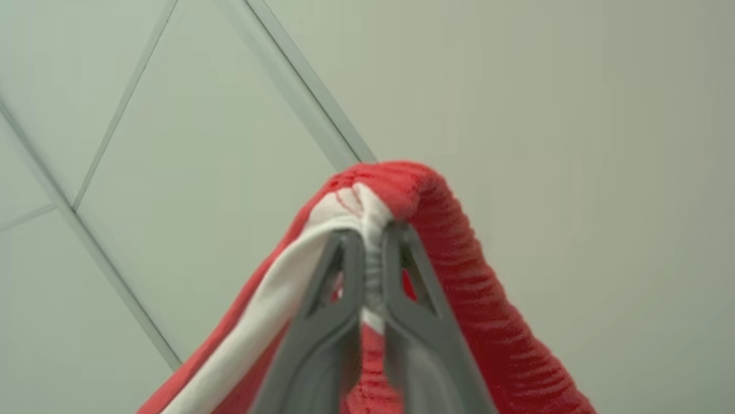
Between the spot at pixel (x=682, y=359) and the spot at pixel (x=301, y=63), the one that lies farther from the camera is the spot at pixel (x=301, y=63).
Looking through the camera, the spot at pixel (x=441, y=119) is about sixty centimetres away.
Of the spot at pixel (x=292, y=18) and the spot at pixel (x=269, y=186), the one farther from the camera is the spot at pixel (x=269, y=186).
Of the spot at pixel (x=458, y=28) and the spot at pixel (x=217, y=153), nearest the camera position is the spot at pixel (x=458, y=28).
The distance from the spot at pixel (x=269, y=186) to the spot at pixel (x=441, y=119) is thirty centimetres.
